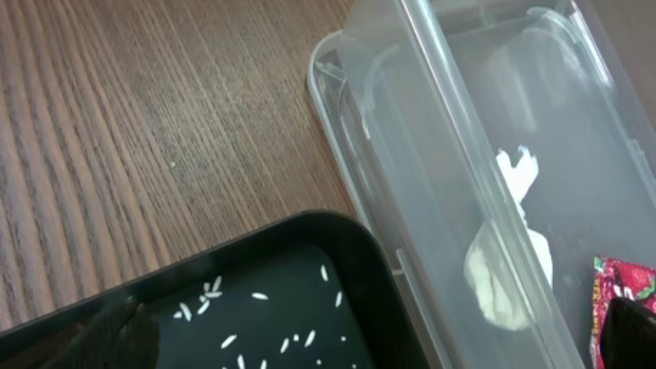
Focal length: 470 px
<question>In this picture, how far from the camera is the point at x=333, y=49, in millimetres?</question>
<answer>234</answer>
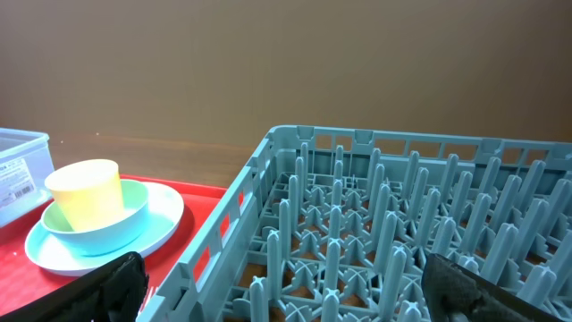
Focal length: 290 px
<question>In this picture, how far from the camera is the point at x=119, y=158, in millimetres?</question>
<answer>610</answer>
